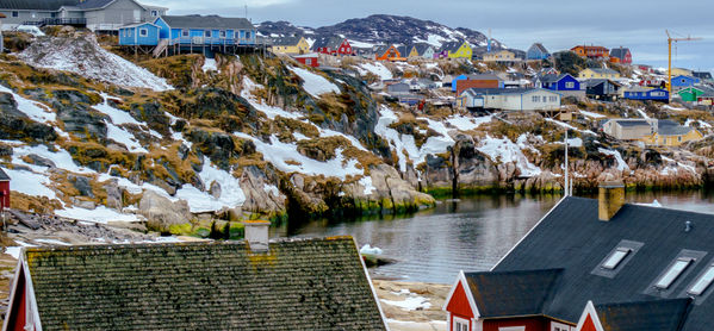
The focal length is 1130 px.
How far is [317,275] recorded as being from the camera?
29.2 meters

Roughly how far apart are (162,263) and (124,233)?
53668 mm

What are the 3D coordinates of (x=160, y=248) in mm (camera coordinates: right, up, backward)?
(-4721, -2025, -29025)

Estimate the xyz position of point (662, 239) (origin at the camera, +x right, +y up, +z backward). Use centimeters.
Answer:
(964, -239, -3507)

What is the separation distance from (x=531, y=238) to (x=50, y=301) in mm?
18743

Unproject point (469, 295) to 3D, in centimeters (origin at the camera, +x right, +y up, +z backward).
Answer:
(356, -414, -3588)

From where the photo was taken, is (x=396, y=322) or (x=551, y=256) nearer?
(x=551, y=256)

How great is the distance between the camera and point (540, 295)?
119ft

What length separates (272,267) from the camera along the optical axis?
2921 cm

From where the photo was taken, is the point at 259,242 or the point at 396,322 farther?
the point at 396,322

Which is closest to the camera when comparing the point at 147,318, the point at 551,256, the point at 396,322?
the point at 147,318

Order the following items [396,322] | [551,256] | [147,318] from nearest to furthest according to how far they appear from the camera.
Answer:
[147,318], [551,256], [396,322]

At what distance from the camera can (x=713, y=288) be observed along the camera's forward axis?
3156cm

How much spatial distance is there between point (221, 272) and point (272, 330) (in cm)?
213

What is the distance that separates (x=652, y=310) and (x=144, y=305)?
1369 cm

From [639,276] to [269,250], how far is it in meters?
11.9

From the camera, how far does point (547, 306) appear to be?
35.8 meters

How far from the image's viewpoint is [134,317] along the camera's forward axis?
27.5 metres

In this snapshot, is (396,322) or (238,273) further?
(396,322)

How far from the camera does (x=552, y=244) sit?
129 feet

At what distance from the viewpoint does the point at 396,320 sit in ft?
179

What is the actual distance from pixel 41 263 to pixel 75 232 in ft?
168

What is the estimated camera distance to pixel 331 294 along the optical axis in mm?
28842
